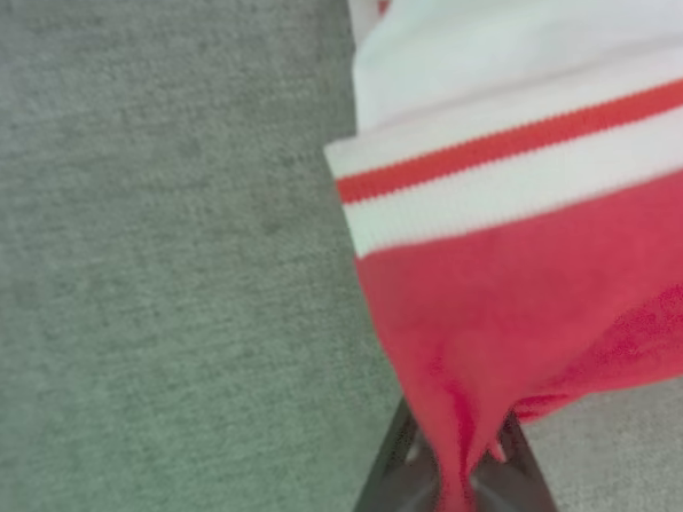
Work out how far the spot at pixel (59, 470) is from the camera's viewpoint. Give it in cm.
12.8 cm.
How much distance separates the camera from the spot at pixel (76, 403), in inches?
5.0 in.
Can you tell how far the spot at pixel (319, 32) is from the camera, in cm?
11.8 cm.
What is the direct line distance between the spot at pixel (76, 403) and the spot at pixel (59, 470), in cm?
1.5 cm.
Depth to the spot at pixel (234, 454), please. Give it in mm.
127 mm.
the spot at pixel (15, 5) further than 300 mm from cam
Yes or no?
No.
